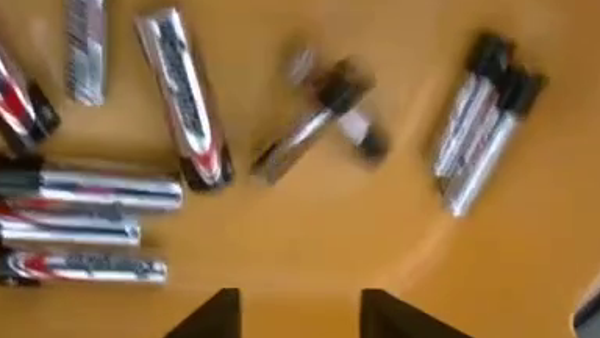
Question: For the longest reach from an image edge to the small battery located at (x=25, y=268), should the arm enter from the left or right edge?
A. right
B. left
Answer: A.

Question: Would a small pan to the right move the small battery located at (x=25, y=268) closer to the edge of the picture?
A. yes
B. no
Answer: A.

